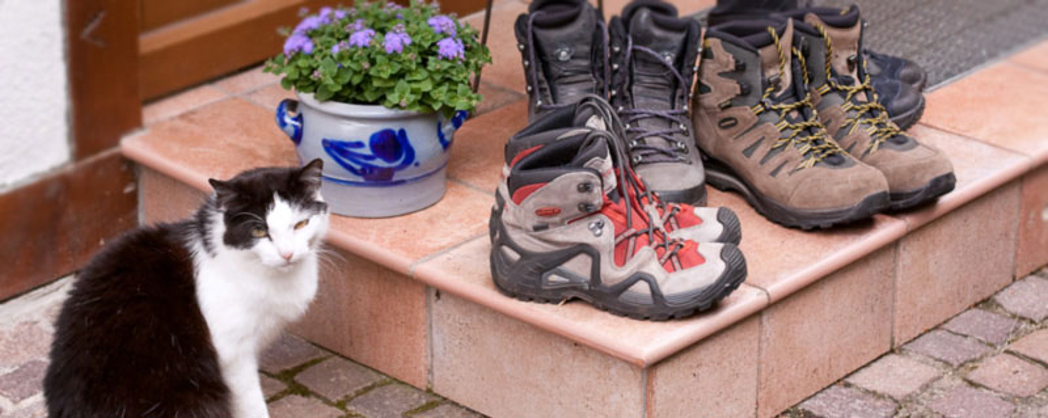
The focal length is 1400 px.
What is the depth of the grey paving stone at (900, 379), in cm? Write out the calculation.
Edge pixels: (847, 380), (942, 372)
Real size ≈ 21.3 cm
Apparent size = √((942 - 847)² + (380 - 372)²) = 95 px
Distance from the camera = focal length × real size / apparent size = 1400 × 21.3 / 95 = 313.9 cm
